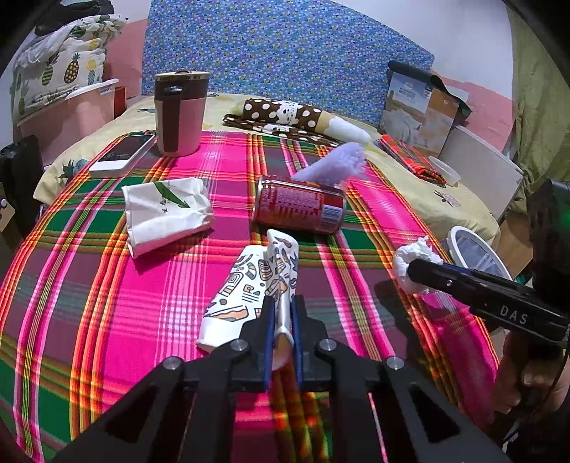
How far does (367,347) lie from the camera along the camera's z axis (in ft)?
0.494

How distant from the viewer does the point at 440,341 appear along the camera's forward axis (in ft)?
0.531

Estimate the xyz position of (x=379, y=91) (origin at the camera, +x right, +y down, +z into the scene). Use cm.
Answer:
(67.2, -106.5, 113.1)

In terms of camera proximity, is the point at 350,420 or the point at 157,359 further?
the point at 157,359

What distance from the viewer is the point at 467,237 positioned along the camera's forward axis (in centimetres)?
36.7

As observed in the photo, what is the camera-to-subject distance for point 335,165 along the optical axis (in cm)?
19.8

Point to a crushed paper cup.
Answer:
(249, 285)

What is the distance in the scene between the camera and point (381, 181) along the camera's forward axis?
0.400m

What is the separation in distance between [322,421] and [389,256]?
0.629ft

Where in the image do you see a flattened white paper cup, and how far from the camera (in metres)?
(166,212), 0.159 metres

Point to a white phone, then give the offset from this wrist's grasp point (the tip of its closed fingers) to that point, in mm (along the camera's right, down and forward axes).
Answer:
(122, 155), offset (-245, -174, 121)

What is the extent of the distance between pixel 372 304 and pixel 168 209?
7.65 inches

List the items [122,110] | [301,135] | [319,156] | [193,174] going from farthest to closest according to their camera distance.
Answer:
[122,110] > [301,135] > [319,156] > [193,174]

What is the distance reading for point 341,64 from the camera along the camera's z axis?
39.32 inches

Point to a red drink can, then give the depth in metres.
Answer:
(299, 208), 0.197 metres

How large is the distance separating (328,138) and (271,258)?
696 mm

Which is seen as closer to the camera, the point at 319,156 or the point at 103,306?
the point at 103,306

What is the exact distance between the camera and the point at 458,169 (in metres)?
1.014

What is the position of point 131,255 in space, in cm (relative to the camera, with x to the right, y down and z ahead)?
(-13.2, 0.9, 16.0)

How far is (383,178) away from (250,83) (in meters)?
1.135

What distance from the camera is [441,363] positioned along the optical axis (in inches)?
5.64
